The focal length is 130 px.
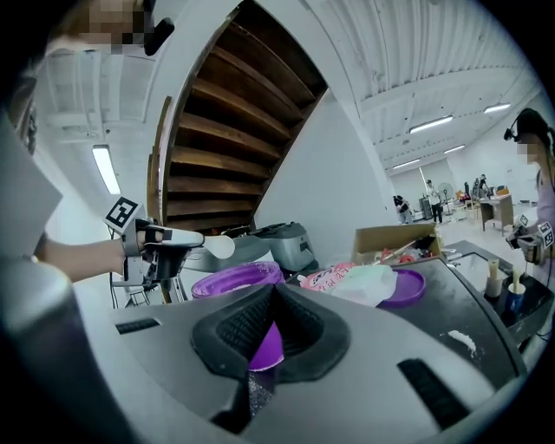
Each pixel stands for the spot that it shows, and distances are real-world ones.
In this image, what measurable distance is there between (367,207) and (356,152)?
22.63 inches

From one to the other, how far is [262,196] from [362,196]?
1.28 m

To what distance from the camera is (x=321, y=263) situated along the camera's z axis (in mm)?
1441

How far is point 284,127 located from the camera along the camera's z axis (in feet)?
4.41

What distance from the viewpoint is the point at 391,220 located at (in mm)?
1133

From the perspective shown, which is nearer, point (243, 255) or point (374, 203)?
point (243, 255)

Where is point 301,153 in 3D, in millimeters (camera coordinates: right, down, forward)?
(268, -788, 1441)

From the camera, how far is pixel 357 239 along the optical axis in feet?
2.61

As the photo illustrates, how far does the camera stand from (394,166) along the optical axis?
10.788 ft

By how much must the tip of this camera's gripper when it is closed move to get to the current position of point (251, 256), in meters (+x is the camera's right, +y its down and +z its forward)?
(-0.129, 0.124, 0.515)

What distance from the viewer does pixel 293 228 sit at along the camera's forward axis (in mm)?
1204

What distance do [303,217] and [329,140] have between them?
3.002 feet

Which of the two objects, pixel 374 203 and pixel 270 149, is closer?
pixel 374 203

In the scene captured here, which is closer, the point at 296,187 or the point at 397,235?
the point at 397,235

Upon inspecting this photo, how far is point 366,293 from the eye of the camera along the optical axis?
0.726 feet

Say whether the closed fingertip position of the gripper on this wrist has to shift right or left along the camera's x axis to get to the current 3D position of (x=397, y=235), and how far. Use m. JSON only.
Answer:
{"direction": "right", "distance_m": 0.789}

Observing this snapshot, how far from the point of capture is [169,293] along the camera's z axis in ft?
2.05

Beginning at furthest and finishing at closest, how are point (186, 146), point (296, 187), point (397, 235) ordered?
point (296, 187) → point (186, 146) → point (397, 235)

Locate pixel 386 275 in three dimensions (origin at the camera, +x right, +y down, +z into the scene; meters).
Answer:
(0.255, 0.131, 0.245)

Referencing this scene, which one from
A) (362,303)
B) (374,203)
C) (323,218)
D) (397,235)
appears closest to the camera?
(362,303)

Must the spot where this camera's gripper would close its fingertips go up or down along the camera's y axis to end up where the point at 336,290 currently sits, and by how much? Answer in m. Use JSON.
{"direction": "down", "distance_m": 0.098}

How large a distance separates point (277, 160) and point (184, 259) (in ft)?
5.34

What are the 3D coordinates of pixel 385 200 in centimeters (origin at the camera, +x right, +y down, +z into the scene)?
(108.6, -19.8, 110.6)

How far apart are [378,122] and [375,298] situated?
3180 mm

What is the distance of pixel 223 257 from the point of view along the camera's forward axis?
245mm

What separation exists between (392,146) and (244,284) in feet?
14.93

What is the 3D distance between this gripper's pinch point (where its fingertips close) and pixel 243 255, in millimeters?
522
